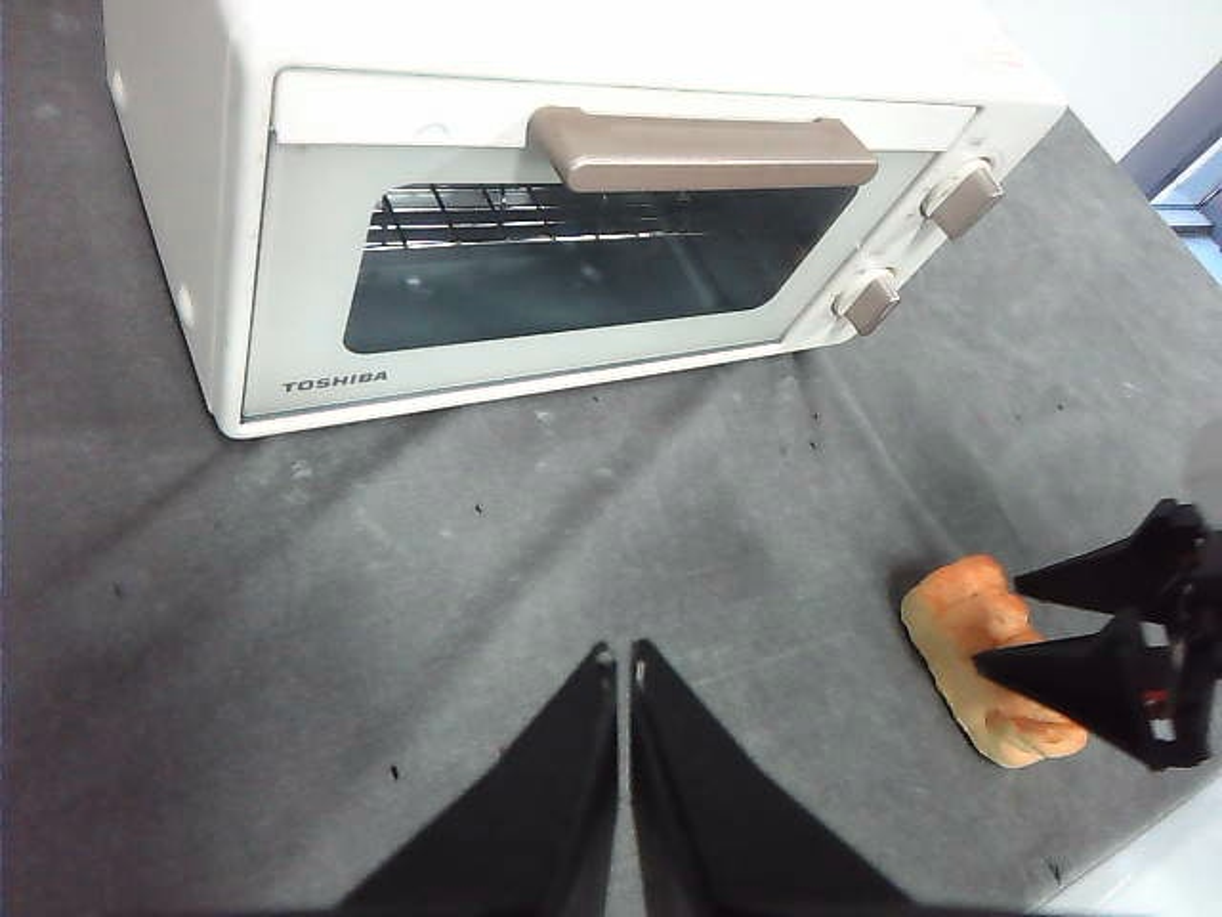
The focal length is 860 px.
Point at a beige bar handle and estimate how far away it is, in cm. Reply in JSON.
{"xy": [596, 151], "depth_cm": 25.4}
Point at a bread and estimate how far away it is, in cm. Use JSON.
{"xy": [961, 612], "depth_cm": 43.5}
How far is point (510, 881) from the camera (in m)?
0.068
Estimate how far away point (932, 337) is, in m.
0.629
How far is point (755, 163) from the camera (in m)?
0.288
